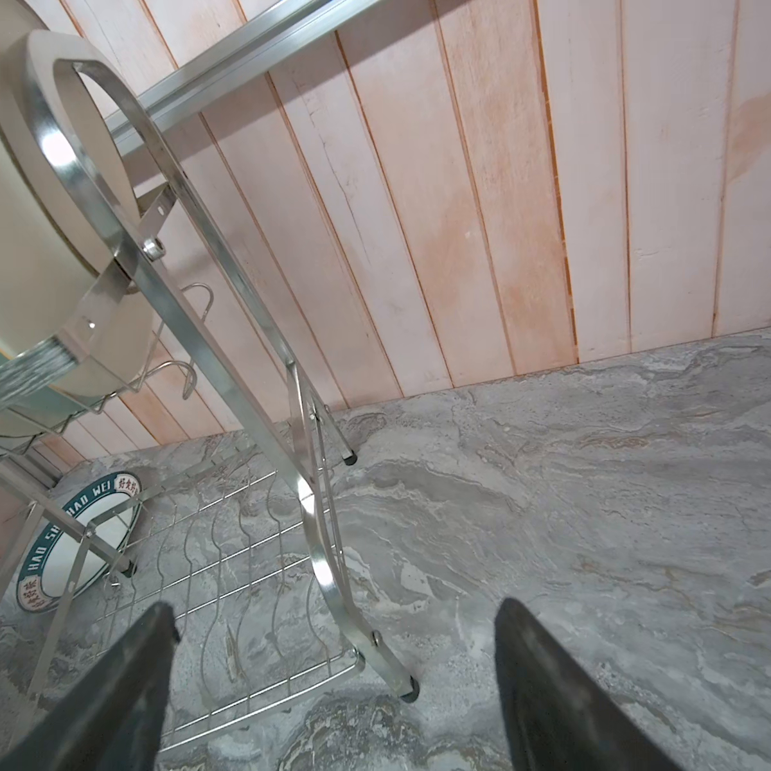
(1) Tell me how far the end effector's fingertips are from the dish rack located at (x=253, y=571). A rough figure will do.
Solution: Around 414 mm
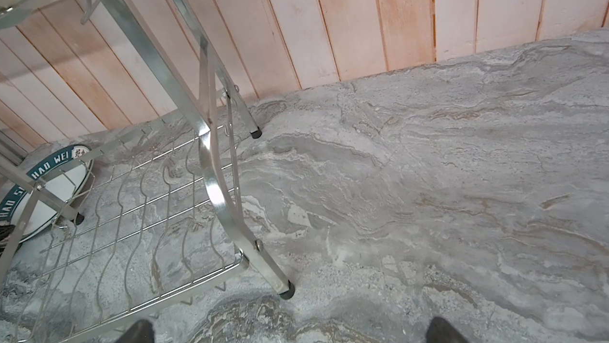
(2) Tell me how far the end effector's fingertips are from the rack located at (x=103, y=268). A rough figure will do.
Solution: Around 433 mm
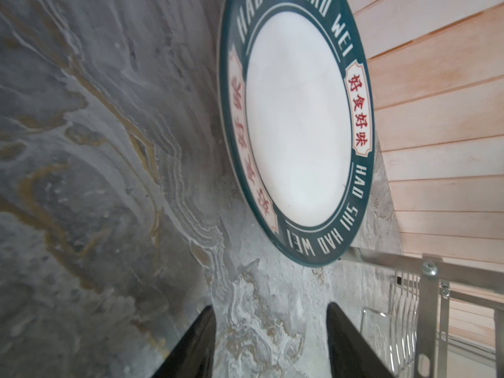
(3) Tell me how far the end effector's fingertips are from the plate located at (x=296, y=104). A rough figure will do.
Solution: Around 135 mm
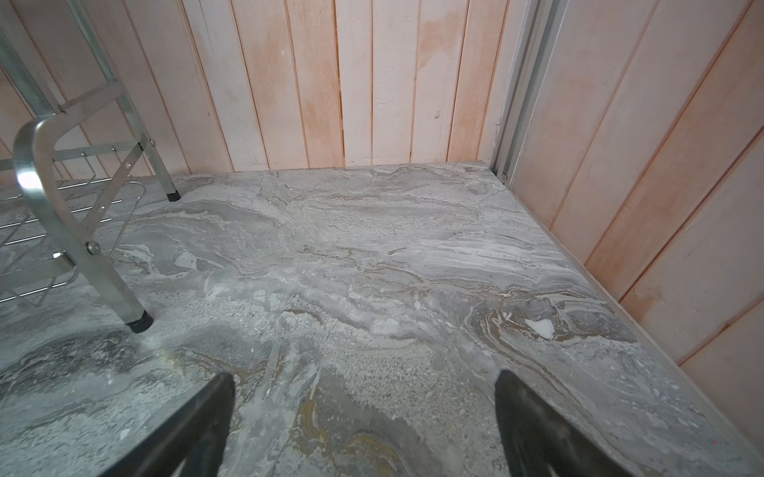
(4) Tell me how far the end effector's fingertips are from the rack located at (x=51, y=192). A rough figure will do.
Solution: Around 244 mm
